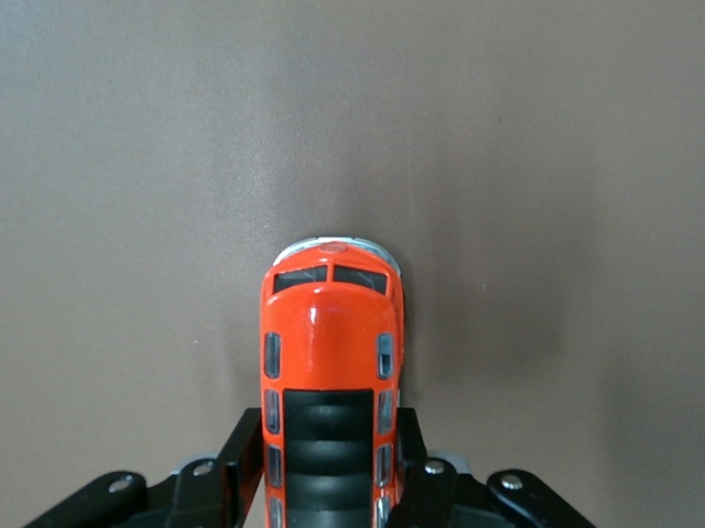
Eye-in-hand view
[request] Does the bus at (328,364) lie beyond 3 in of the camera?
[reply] Yes
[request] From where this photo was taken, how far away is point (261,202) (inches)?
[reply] 6.4 in
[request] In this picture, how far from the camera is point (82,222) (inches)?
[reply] 6.4 in
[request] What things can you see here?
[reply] An orange toy bus, two black gripper fingers and a grey surface.
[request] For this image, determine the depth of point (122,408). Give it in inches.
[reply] 6.8 in
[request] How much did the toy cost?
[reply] The photo can't tell me its price.
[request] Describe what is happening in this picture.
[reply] A toy vehicle with an orange body and a dark ribbed roof section sits between two black gripper fingers at the bottom of the view. The surface behind it is plain grey, with soft shadows to the right of the toy.
